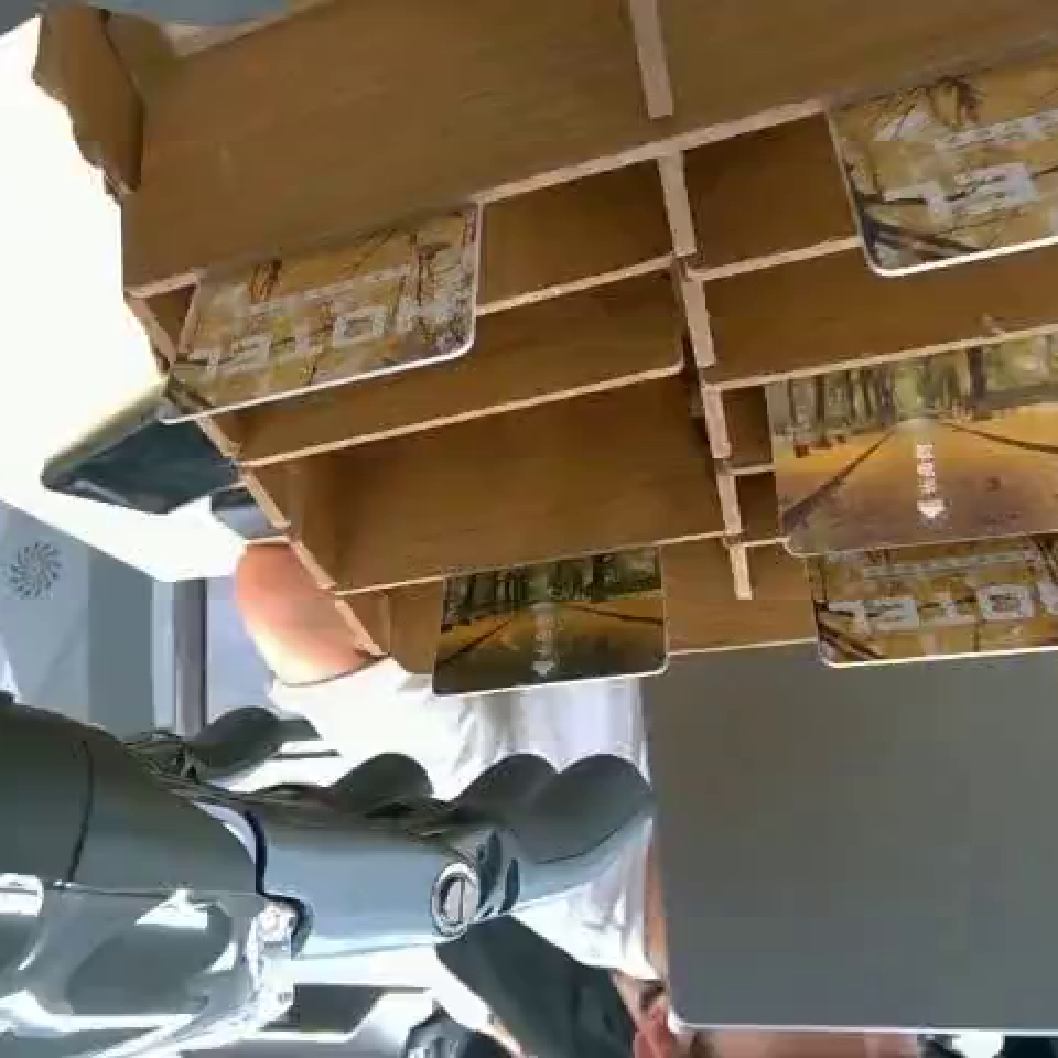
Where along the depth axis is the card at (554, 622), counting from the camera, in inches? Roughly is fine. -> Maybe 9 in.
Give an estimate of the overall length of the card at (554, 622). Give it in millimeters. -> Somewhere around 52 mm.
